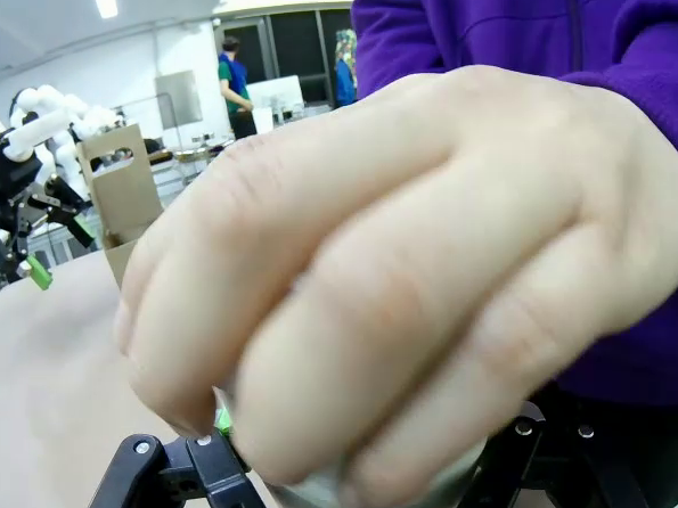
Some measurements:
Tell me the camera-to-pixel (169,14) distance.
4.83 metres.

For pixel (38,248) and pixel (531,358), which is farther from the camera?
Pixel (38,248).

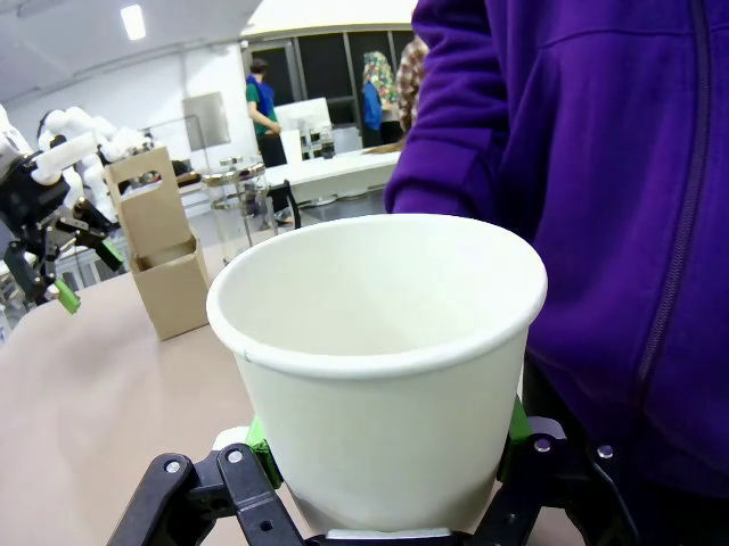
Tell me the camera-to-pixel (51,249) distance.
0.36 metres.

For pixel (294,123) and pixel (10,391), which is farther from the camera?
Pixel (294,123).

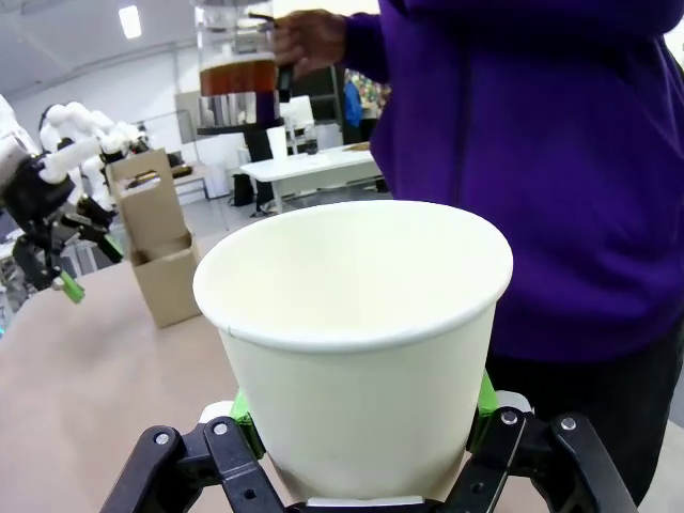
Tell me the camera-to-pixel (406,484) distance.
0.09 metres.

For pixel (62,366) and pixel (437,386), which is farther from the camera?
Pixel (62,366).

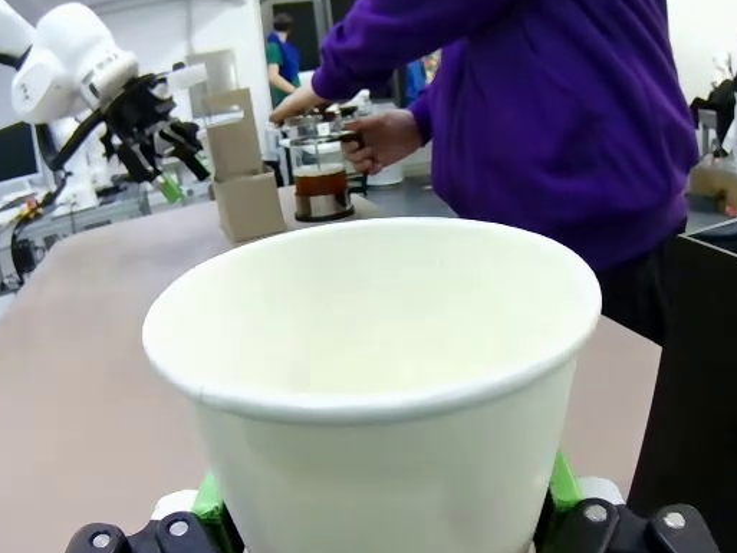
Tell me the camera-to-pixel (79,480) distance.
0.28 metres.

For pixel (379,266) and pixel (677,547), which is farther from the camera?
Pixel (379,266).

